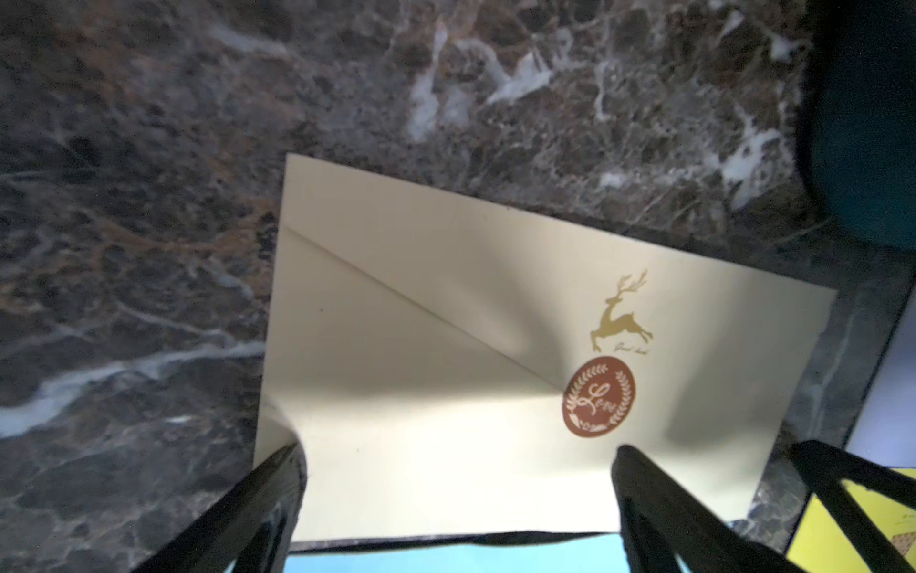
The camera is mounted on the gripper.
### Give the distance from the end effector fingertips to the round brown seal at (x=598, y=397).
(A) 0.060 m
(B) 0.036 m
(A)

